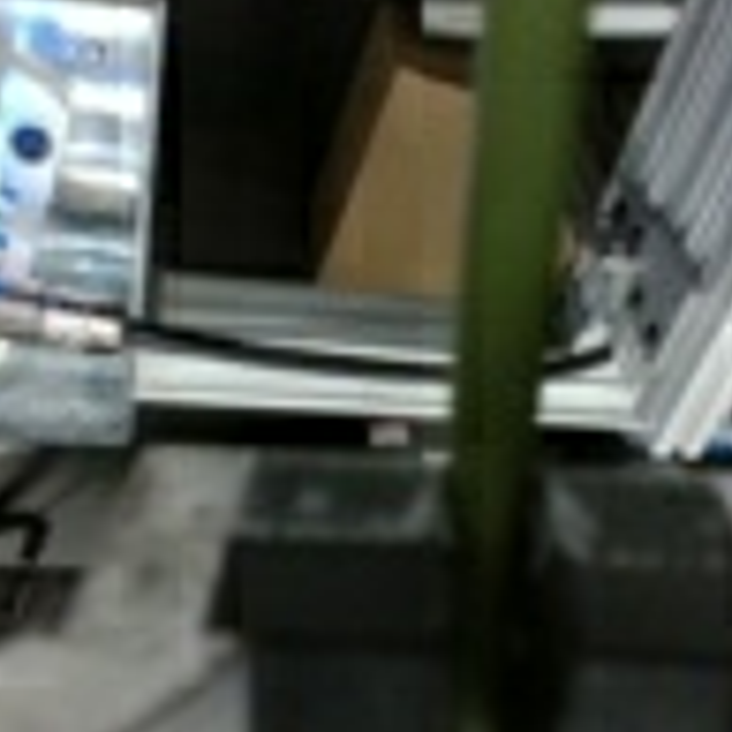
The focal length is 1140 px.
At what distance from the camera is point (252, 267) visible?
1.564 m

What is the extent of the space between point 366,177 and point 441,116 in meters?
0.102

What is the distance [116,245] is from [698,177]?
10.36 inches

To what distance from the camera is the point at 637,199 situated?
0.570 m

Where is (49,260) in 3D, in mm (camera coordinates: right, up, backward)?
(-136, 46, -507)

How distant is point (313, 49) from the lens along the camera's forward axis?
4.693 feet

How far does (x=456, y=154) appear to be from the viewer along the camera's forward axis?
4.032 feet

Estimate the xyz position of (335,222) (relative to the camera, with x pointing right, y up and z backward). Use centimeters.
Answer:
(-3.3, 15.9, -127.3)

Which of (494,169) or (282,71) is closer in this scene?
(494,169)

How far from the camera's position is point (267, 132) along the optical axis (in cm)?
149.0

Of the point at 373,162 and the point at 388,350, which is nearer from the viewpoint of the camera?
the point at 388,350

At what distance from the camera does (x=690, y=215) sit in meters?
0.525

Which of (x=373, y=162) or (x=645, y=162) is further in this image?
(x=373, y=162)

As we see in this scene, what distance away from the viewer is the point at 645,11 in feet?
3.764

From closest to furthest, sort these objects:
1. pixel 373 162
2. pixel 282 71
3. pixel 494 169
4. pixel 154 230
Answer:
pixel 494 169, pixel 154 230, pixel 373 162, pixel 282 71

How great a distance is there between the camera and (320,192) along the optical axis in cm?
142.3

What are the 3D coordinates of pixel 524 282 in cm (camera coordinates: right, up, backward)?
(1.0, 0.5, -6.9)

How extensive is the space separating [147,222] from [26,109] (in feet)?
0.241

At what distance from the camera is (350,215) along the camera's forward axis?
1.250 m

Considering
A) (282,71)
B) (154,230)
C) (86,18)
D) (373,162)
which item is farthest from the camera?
(282,71)

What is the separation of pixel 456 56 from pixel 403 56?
0.067 m

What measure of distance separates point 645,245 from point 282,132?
996 mm

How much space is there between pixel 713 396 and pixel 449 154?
0.755 m
